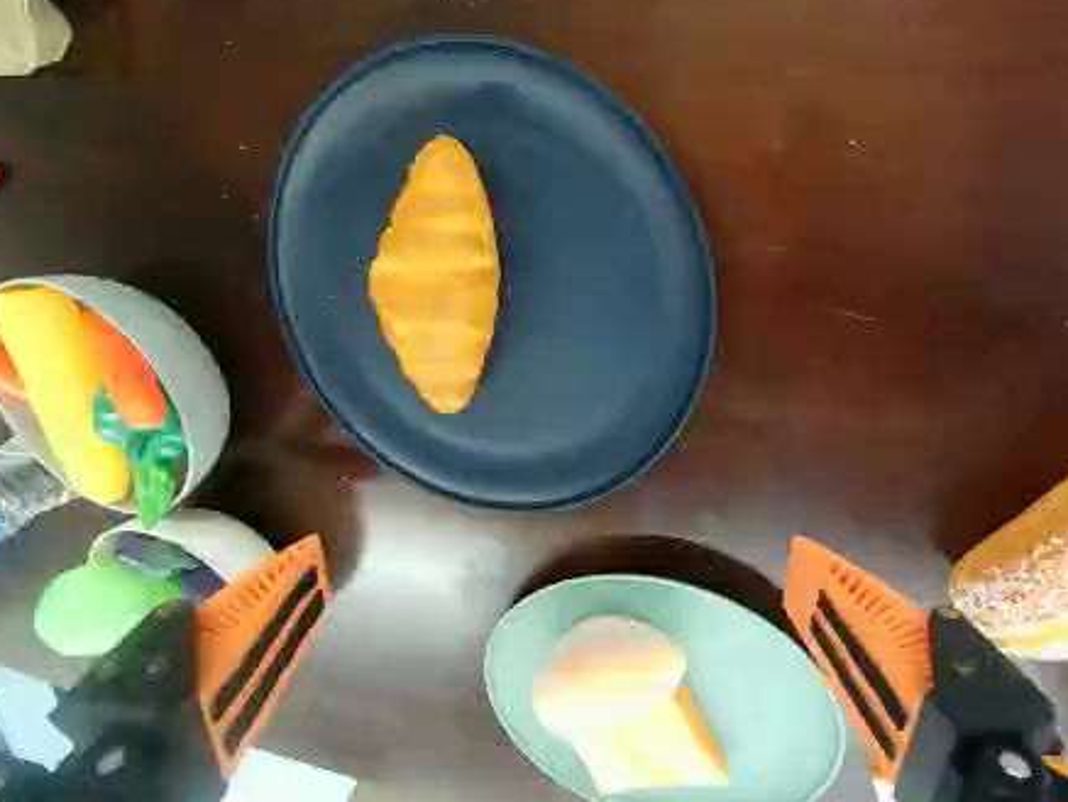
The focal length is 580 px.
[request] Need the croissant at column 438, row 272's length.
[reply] approx. 13.7 centimeters
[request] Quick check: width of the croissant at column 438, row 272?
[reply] approx. 6.6 centimeters
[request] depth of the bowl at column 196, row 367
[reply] approx. 36.5 centimeters
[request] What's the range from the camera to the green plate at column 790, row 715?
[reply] approx. 38.9 centimeters
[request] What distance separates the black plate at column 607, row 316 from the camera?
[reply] approx. 30.7 centimeters
